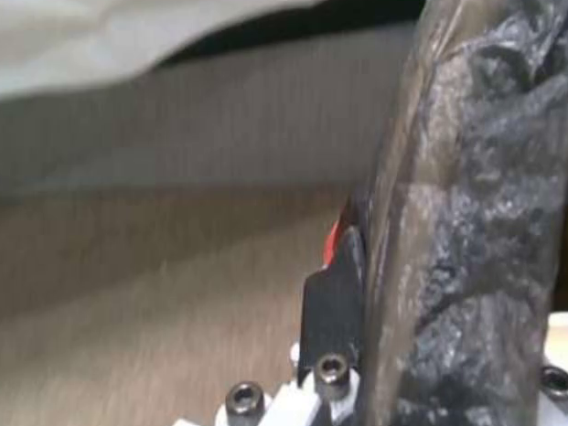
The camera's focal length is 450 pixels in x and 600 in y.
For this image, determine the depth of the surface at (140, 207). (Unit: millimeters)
562 mm
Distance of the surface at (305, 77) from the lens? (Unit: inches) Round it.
19 in
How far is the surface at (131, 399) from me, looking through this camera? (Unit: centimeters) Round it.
46 cm
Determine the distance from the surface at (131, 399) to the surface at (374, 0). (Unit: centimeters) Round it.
38 cm
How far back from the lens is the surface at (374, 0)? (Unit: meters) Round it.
0.43 m
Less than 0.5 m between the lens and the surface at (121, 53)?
yes
